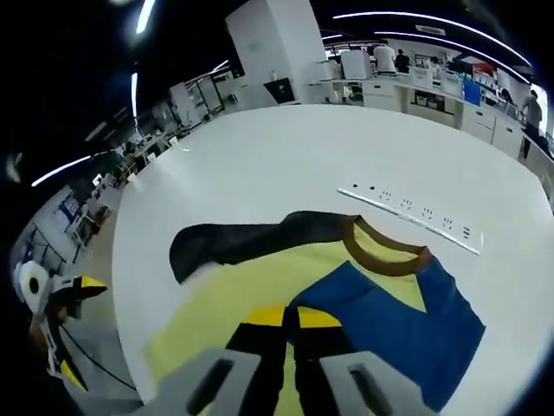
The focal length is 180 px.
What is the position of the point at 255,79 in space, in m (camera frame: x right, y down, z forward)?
(-0.508, -2.314, 2.266)

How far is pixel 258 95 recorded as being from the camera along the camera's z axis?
98.11 inches

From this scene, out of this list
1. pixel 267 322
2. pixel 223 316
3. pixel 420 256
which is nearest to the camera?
pixel 267 322

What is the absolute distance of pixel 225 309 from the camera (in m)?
0.230

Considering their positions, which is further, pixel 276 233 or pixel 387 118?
pixel 387 118

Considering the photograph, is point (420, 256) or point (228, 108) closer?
point (420, 256)

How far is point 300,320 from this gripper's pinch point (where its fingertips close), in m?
0.038

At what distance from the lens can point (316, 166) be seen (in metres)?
0.416

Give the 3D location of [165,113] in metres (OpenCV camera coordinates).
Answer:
(-3.871, -3.465, 4.080)

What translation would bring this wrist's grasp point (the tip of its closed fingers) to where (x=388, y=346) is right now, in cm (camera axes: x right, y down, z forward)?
(9.6, 7.7, 1.0)

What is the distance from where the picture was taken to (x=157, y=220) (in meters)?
0.467

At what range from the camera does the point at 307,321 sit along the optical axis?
0.089 meters

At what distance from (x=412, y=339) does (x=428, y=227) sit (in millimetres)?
179

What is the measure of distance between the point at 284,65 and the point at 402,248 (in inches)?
107.88

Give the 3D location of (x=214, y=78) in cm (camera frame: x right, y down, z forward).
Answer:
(-240.1, -472.3, 426.5)

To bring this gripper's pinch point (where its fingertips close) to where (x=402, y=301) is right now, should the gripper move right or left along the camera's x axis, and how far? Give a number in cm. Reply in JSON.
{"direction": "right", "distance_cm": 12.9}

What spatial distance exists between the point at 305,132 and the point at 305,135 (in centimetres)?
3.4

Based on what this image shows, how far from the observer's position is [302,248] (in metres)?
0.266

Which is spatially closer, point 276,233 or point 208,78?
point 276,233

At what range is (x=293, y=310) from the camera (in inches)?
4.33

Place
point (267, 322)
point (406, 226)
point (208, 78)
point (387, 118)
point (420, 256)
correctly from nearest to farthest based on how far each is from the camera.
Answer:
point (267, 322)
point (420, 256)
point (406, 226)
point (387, 118)
point (208, 78)

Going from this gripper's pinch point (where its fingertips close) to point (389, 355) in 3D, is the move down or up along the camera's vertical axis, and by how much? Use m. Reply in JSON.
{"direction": "down", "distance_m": 0.087}

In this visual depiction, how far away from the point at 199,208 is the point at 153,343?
13.41 inches

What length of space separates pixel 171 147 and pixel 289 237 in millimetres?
1557

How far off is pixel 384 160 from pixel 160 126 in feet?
21.005

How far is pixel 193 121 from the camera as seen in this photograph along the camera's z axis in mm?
4770

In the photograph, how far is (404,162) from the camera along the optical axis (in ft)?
1.150
